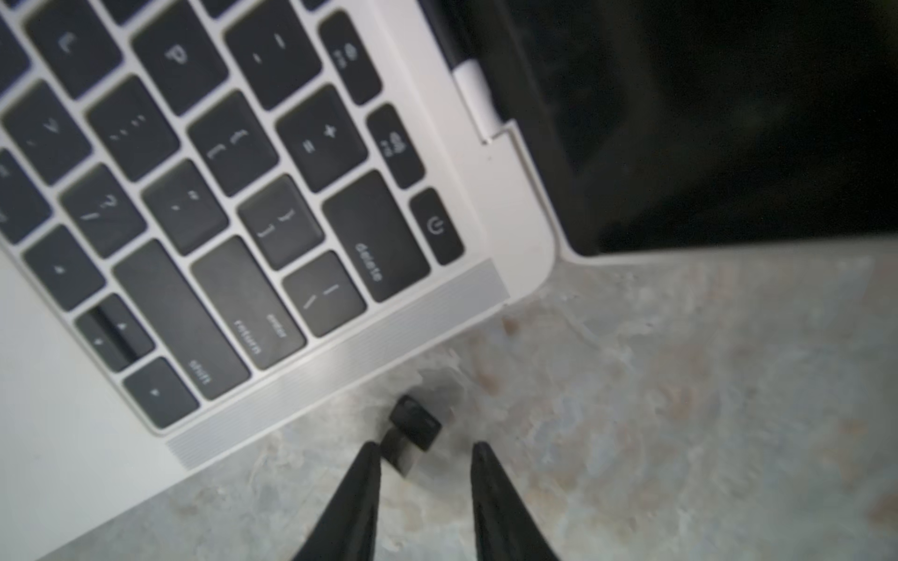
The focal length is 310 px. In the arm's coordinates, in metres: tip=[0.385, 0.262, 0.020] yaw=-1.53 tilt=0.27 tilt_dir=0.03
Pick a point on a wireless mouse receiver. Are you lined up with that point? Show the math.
Wireless mouse receiver: pixel (412, 427)
Where the gripper would land: (431, 449)
Offset right in the picture ~ -0.006 m
Offset up in the picture ~ 0.007 m
Picture right, in the arm's axes = (cos(yaw), sin(yaw)) = (cos(-1.53), sin(-1.53)) = (0.041, -0.999)
Picture up, in the arm's axes = (-sin(yaw), cos(yaw)) = (0.999, 0.041)
Move = offset right * picture right + offset up * picture up = -0.006 * (0.041, -0.999) + 0.007 * (0.999, 0.041) = (0.007, 0.006) m
Target = tip + move = (0.385, 0.262) + (0.007, 0.006) = (0.392, 0.268) m
Length of the move = sqrt(0.007**2 + 0.006**2) = 0.009 m
Lined up (within 0.02 m)? 0.009 < 0.02, so yes
